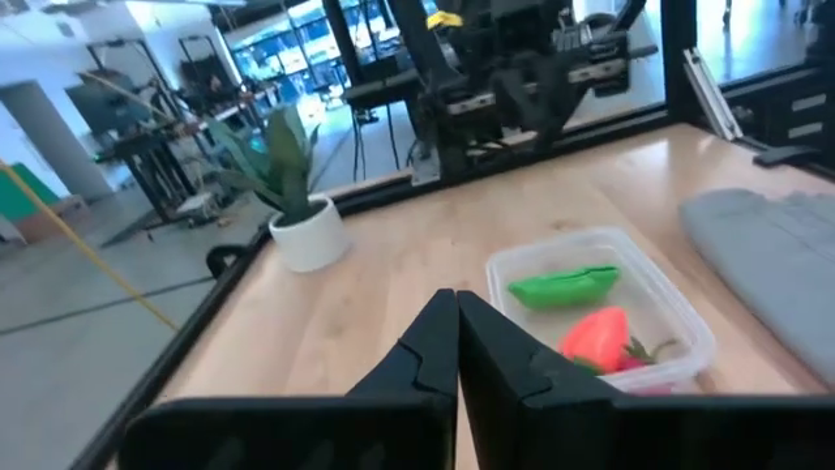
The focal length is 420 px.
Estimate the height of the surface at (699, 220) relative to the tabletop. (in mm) It's 21 mm up.
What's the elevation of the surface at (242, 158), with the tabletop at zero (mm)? It's 169 mm up.
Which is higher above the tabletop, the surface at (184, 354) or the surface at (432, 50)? The surface at (432, 50) is higher.
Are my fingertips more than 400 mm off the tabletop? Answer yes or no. No.
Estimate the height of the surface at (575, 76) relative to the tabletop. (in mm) Its height is 163 mm.
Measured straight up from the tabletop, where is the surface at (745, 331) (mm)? It's 0 mm up.
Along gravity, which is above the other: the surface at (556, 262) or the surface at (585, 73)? The surface at (585, 73) is higher.
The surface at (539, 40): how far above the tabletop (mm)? It's 202 mm up.
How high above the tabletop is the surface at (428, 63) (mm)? It's 191 mm up.
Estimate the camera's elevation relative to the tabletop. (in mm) The camera is at 258 mm.
